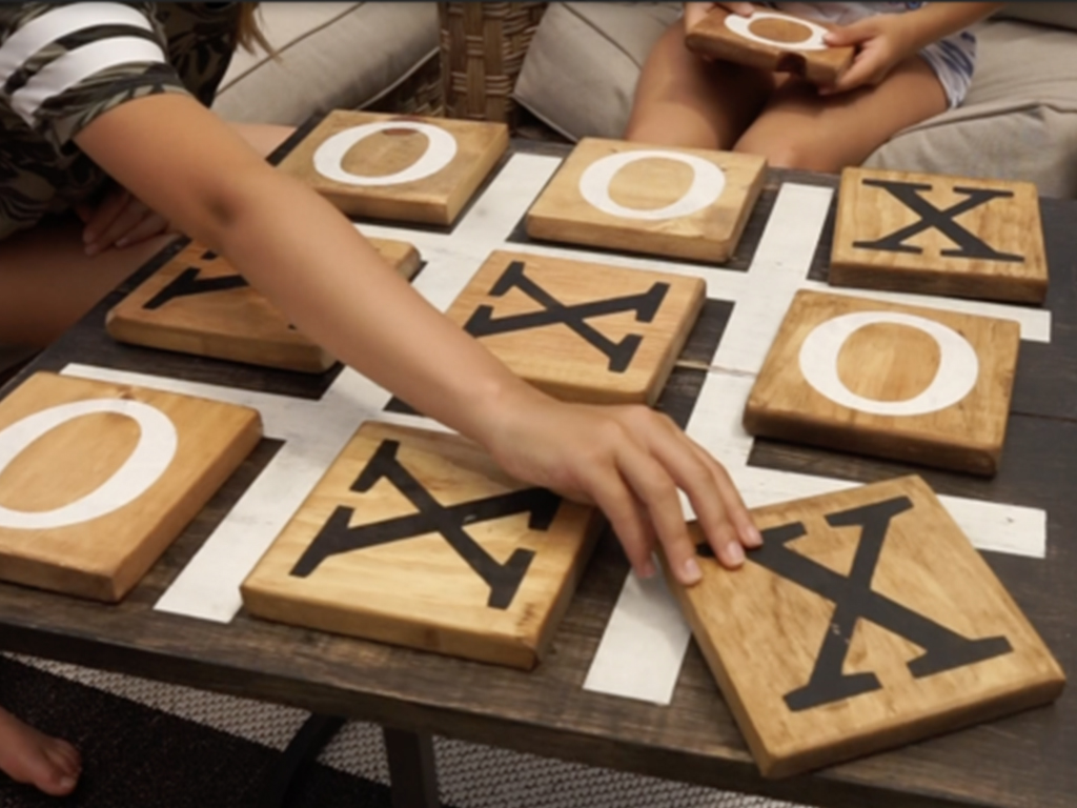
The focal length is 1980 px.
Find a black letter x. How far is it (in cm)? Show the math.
Pixel: (864, 607)
Edge pixels: (777, 527), (931, 673)
Size in the image = sqrt((931 - 777)**2 + (673 - 527)**2) = 212 px
Actual size ~ 12.2 cm
Distance = focal length * actual size / size in the image = 1980 * 12.2 / 212 = 113.9 cm
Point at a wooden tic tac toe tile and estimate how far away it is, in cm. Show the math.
Pixel: (864, 628)
Edge pixels: (689, 622), (1041, 641)
Size in the image = sqrt((1041 - 689)**2 + (641 - 622)**2) = 353 px
Actual size ~ 20.2 cm
Distance = focal length * actual size / size in the image = 1980 * 20.2 / 353 = 113.3 cm
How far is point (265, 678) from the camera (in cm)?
115.3
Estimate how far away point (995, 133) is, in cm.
191.2
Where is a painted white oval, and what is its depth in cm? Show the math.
Pixel: (927, 402)
Edge pixels: (801, 355), (978, 374)
Size in the image = sqrt((978 - 801)**2 + (374 - 355)**2) = 178 px
Actual size ~ 12.0 cm
Distance = focal length * actual size / size in the image = 1980 * 12.0 / 178 = 133.5 cm
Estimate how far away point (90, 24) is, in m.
1.32
